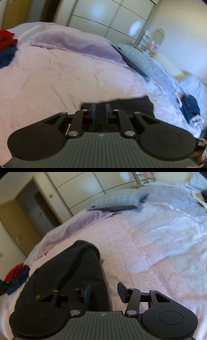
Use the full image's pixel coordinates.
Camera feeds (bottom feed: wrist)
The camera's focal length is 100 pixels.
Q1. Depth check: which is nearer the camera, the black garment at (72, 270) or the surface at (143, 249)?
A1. The black garment at (72, 270) is closer.

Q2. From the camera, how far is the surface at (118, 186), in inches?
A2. It's about 63.4 in away.

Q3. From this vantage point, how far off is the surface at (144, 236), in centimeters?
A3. Approximately 28.1 cm.

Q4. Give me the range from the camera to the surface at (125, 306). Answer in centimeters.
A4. It's about 15.6 cm away.

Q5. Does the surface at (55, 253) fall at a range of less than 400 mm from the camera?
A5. no

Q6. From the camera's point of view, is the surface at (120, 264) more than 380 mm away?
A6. no

